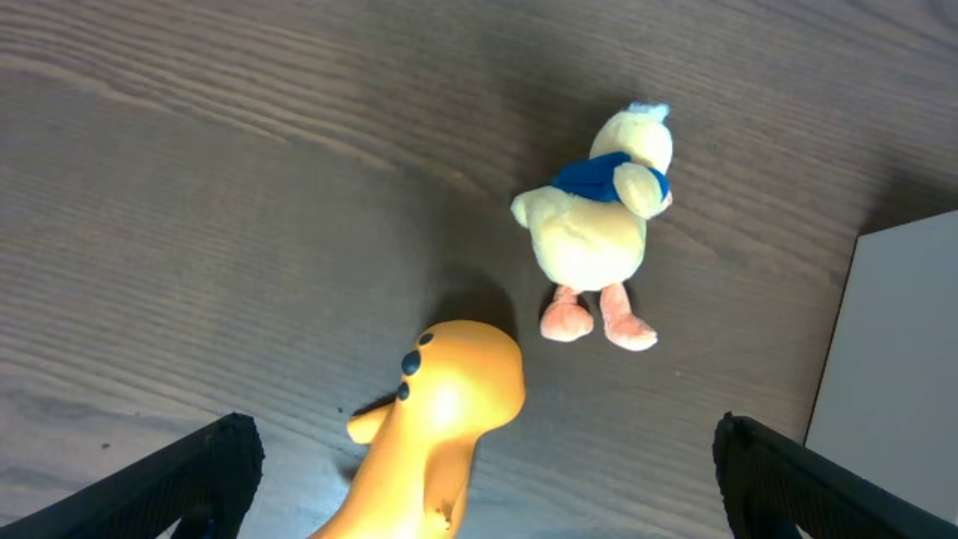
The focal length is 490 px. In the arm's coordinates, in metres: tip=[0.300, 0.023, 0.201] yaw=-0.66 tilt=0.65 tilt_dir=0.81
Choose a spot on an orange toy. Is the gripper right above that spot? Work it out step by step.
Orange toy: pixel (460, 396)
Going straight down, the gripper lands at: (456, 393)
Error right in the image ≈ 0.002 m
Error up in the image ≈ -0.001 m
Image right, in the arm's axes = (cos(yaw), sin(yaw)) = (cos(-0.66), sin(-0.66)) = (0.790, -0.613)
Image up, in the arm's axes = (-sin(yaw), cos(yaw)) = (0.613, 0.790)
Move = error right × image right + error up × image up = 0.002 × (0.790, -0.613) + (-0.001) × (0.613, 0.790) = (0.001, -0.002) m
Goal = tip + move = (0.300, 0.023) + (0.001, -0.002) = (0.301, 0.021) m
Length of the move = √(0.001² + (-0.002)²) = 0.002 m
Lined up (within 0.02 m)? 0.002 < 0.02, so yes
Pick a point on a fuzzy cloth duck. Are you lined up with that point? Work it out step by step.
Fuzzy cloth duck: pixel (584, 214)
Going straight down, the gripper lands at: (456, 393)
Error right in the image ≈ 0.067 m
Error up in the image ≈ 0.094 m
Image right, in the arm's axes = (cos(yaw), sin(yaw)) = (cos(-0.66), sin(-0.66)) = (0.790, -0.613)
Image up, in the arm's axes = (-sin(yaw), cos(yaw)) = (0.613, 0.790)
Move = error right × image right + error up × image up = 0.067 × (0.790, -0.613) + 0.094 × (0.613, 0.790) = (0.111, 0.033) m
Goal = tip + move = (0.300, 0.023) + (0.111, 0.033) = (0.411, 0.056) m
Length of the move = √(0.111² + 0.033²) = 0.116 m
Lined up (within 0.02 m)? 0.116 ≥ 0.02, so no
